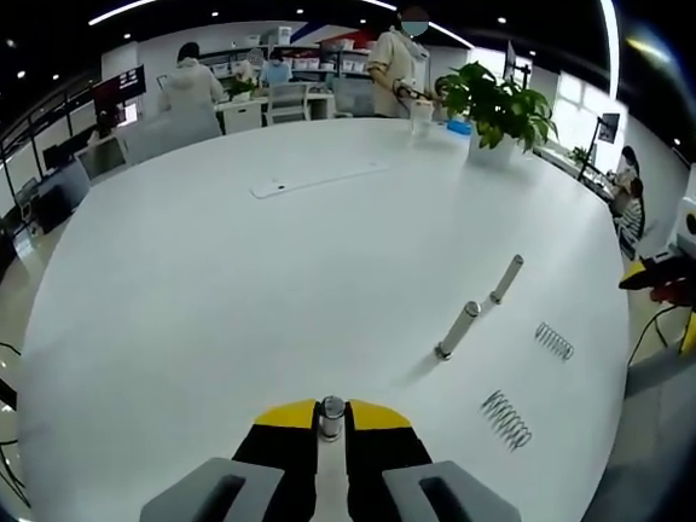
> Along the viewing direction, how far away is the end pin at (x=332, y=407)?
Approximately 10.1cm
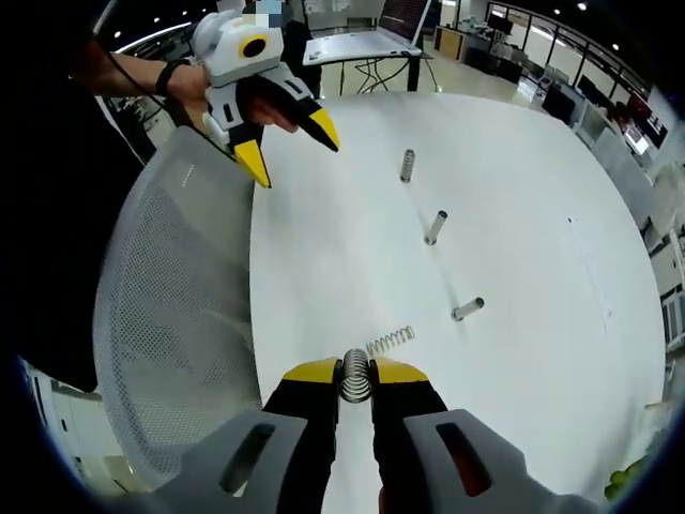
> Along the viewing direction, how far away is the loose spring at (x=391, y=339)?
Approximately 23.8cm
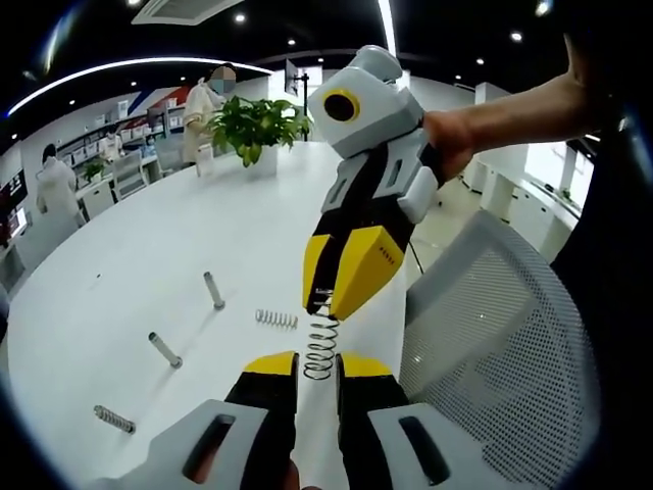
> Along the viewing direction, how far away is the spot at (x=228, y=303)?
Approximately 27.7cm
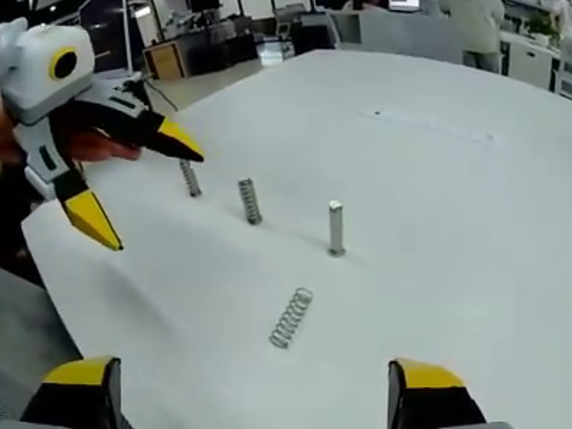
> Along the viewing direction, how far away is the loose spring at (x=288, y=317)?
Approximately 24.9cm
